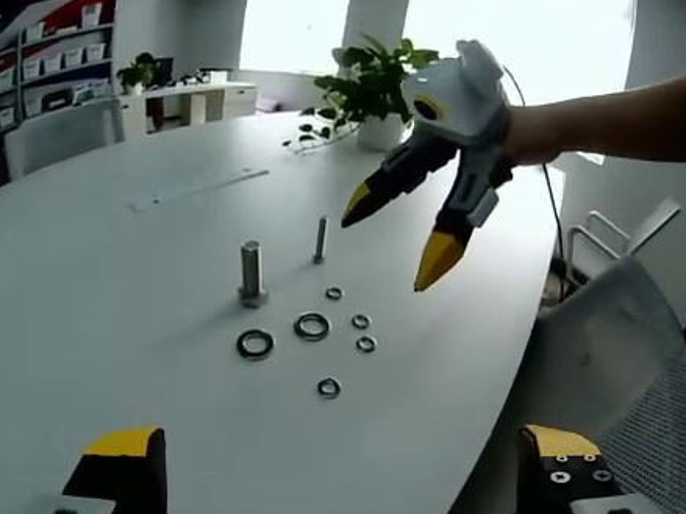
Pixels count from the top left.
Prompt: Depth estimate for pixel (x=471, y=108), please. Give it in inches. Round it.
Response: 9 in

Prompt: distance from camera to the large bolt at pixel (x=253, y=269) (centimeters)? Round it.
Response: 31 cm

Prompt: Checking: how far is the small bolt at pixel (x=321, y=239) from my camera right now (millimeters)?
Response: 400 mm

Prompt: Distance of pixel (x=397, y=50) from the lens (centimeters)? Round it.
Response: 83 cm

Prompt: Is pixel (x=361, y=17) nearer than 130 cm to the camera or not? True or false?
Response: False

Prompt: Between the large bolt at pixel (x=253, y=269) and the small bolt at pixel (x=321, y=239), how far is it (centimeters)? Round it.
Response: 11 cm

